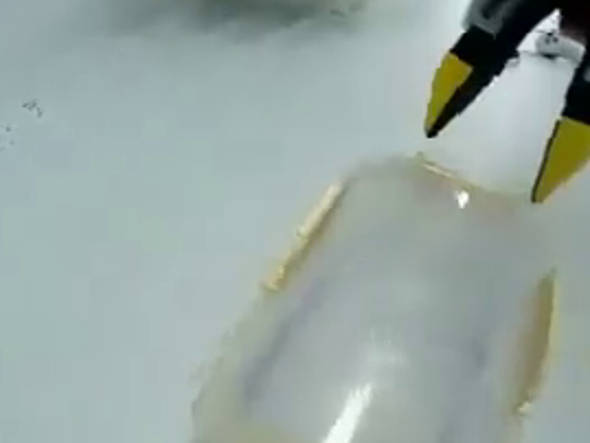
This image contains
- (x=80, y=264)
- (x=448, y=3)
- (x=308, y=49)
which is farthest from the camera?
(x=448, y=3)

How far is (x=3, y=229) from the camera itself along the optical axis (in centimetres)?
26.5

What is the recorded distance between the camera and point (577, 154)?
0.19m

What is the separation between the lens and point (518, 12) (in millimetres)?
216

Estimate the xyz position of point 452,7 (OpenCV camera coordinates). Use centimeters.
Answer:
(29.0, -42.8, 80.4)

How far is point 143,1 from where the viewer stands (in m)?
0.58

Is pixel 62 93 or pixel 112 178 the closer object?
pixel 112 178

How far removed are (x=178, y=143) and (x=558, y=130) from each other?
0.26 metres

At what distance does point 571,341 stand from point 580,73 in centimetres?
17.8

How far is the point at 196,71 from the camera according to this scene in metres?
0.44

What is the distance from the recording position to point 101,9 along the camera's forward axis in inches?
21.72

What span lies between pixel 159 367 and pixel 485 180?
11.90 inches

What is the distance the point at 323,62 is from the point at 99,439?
42.4 cm

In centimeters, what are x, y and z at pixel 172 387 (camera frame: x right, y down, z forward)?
(-6.1, 7.8, 20.9)

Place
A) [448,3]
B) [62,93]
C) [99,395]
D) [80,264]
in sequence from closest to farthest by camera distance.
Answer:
[99,395]
[80,264]
[62,93]
[448,3]

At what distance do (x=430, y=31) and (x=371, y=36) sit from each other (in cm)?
13.4

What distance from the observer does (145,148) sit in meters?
0.34

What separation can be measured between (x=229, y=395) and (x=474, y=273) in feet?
0.60

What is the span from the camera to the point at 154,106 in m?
0.38

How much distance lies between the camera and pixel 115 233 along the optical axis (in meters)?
0.28

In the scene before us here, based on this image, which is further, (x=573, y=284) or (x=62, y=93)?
(x=62, y=93)

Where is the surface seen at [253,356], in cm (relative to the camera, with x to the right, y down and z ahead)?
(-2.2, 6.8, 22.9)

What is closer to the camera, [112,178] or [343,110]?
[112,178]
